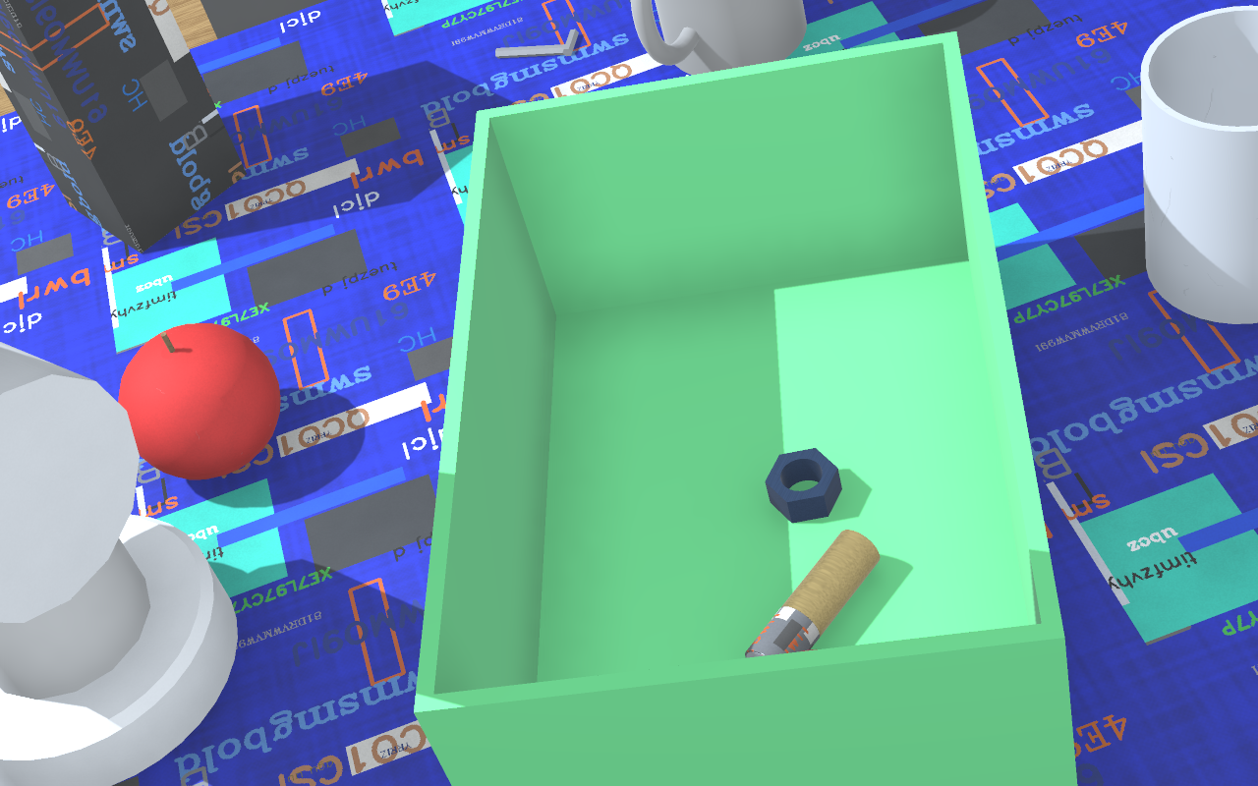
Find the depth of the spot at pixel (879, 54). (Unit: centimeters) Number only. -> 77.4
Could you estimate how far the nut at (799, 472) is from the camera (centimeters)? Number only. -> 77.9
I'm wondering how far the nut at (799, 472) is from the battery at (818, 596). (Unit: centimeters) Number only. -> 7.4
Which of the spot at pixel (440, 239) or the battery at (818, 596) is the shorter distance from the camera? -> battery at (818, 596)
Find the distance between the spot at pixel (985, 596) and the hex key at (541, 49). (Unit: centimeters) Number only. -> 43.7
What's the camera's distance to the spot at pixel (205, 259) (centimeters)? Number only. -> 97.0
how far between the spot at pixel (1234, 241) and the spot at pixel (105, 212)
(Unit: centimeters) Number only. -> 55.4
